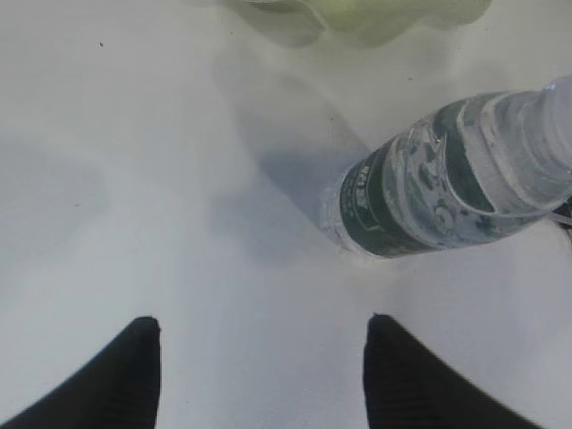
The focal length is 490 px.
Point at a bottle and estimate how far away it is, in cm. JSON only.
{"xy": [480, 169], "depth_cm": 17.0}
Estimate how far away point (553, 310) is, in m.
0.320
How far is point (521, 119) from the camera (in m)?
0.157
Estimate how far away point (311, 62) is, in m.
0.312
